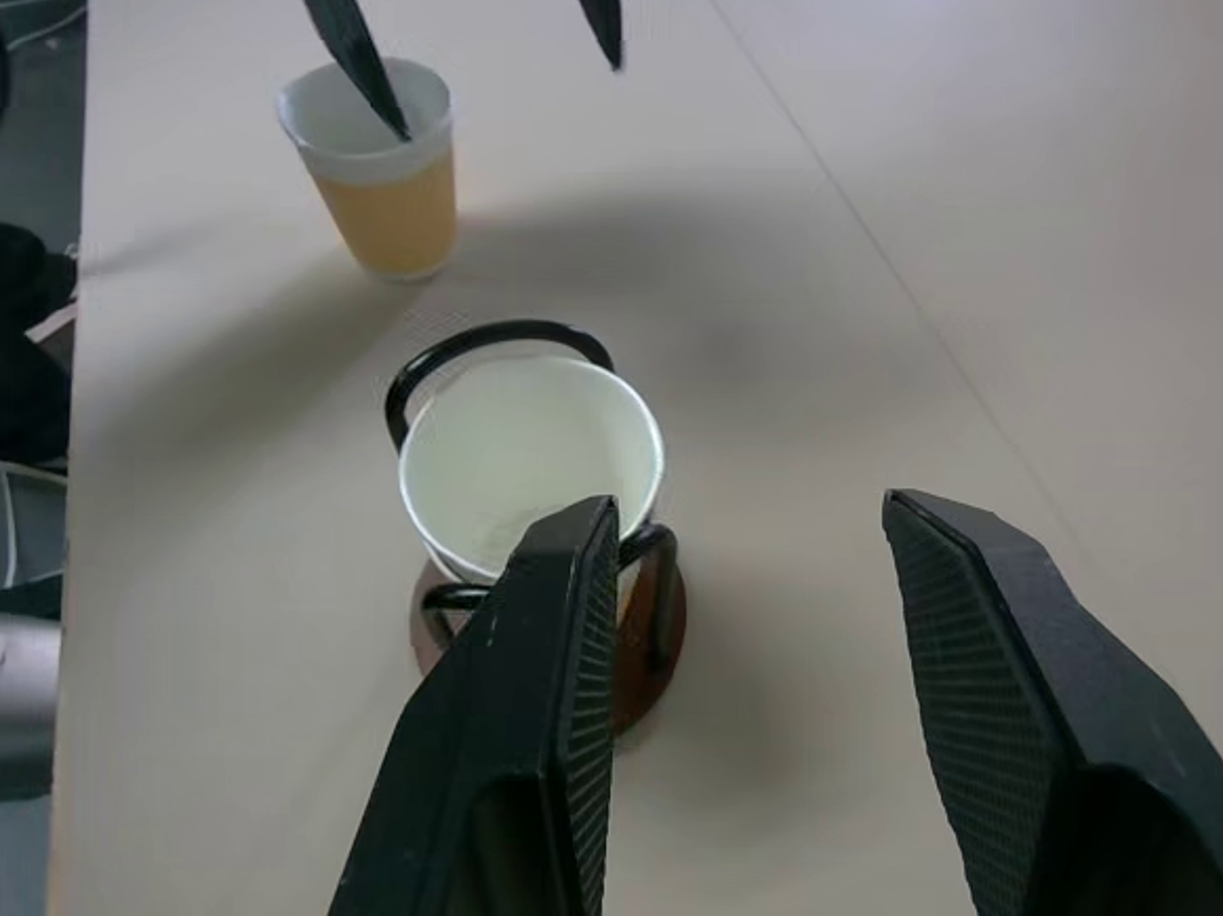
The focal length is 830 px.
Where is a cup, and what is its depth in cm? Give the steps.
Position in the image: (386, 188)
Opposite edges: (312, 175), (452, 167)
Apparent size = sqrt((452 - 312)^2 + (175 - 167)^2) = 140 px
True size ≈ 6.1 cm
Distance = focal length * true size / apparent size = 830 * 6.1 / 140 = 36.2 cm
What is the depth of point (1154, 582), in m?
0.343
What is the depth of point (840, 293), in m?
0.423
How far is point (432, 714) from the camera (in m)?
0.064
